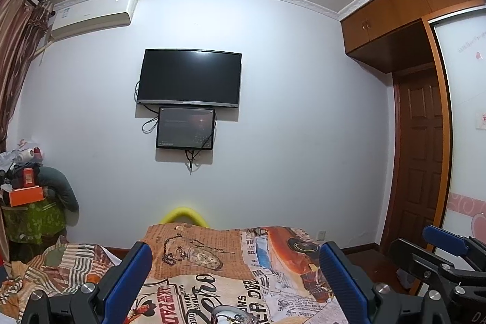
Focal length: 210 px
A straight line from the smaller screen at pixel (185, 128) to the TV at pixel (189, 78) would be 0.4m long.
Width-wise, the smaller screen at pixel (185, 128) comes in at 0.4m.
From the viewpoint of this photo, the smaller screen at pixel (185, 128) is 1.4m away.
The distance between the lens and the TV at pixel (189, 78) is 1.3m.
